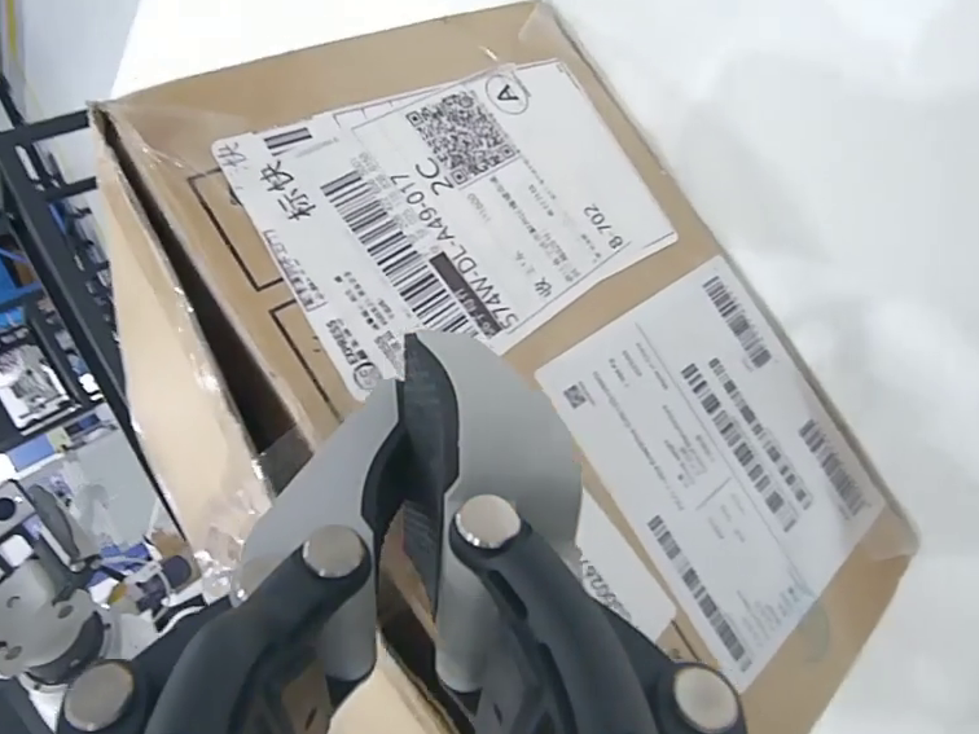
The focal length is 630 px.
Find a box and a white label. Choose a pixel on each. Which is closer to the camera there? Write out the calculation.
Box: at (319, 203), depth ≈ 15.6 cm
White label: at (686, 403), depth ≈ 18.1 cm
Compare the depths: 15.6 < 18.1
Answer: box
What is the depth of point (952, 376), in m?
0.180
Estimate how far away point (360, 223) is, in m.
0.159
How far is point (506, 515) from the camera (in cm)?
8.2
